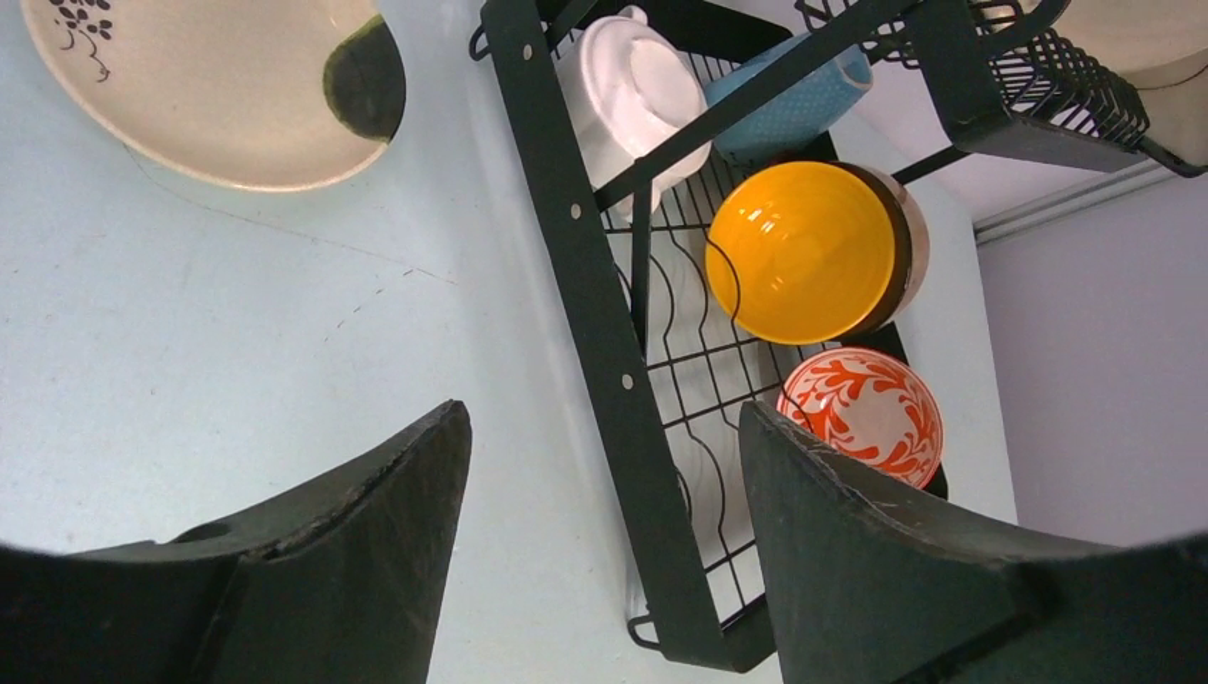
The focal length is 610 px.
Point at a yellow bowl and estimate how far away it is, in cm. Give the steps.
Position in the image: (798, 252)
Endpoints: (734, 318), (866, 186)
Size in pixels = √((866 - 734)² + (318 - 186)²) = 187 px
Real size ≈ 12.4 cm
Distance = focal length · real size / size in pixels = 610 · 12.4 / 187 = 40.4 cm
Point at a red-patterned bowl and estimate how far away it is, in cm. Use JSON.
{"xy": [858, 398], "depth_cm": 45.8}
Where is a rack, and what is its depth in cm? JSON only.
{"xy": [673, 362], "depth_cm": 38.9}
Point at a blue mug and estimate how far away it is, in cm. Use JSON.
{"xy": [778, 128], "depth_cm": 44.3}
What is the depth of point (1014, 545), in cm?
6.5
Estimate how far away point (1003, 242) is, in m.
0.882
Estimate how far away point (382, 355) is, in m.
0.303
